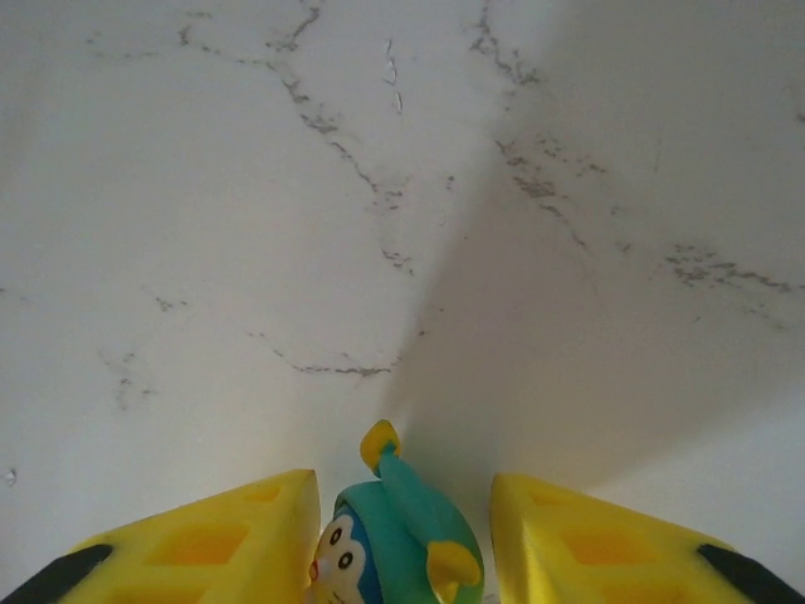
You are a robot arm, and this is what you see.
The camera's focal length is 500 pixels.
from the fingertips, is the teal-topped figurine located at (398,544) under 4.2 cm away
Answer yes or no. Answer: Yes.
